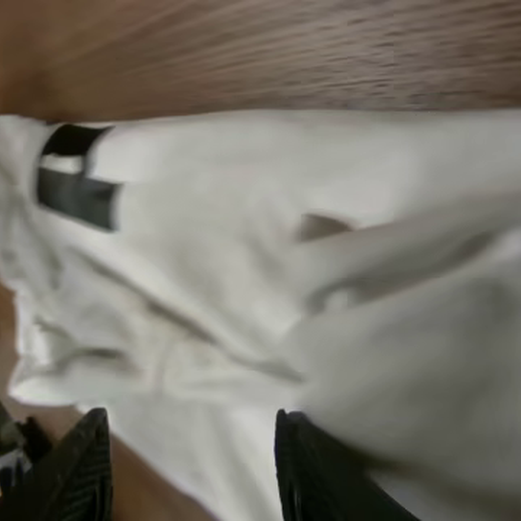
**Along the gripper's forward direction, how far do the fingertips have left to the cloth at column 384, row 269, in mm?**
36

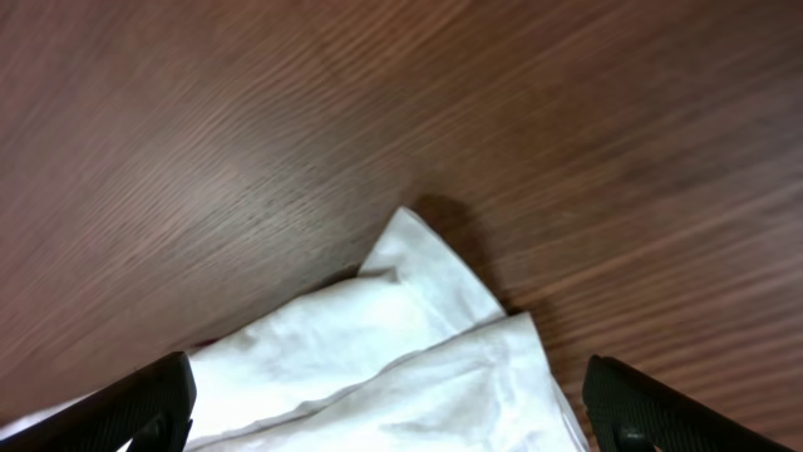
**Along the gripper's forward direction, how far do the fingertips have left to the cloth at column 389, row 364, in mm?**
86

